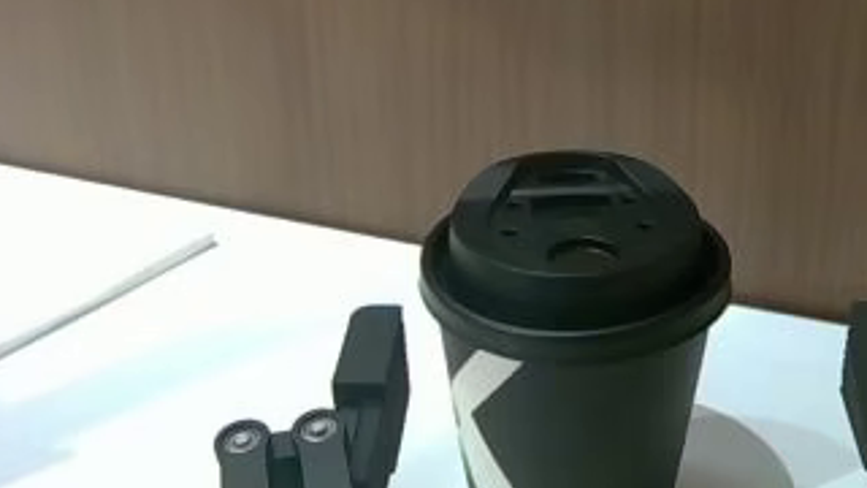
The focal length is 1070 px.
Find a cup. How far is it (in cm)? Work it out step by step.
Location: (575, 275)
Edge pixels: (448, 356), (700, 356)
Apparent size = 700 - 448 = 252 px
Physical size: about 6.9 cm
Distance = focal length * physical size / apparent size = 1070 * 6.9 / 252 = 29.3 cm
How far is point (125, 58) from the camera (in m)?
0.52
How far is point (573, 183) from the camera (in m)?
0.32
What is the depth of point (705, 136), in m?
0.44
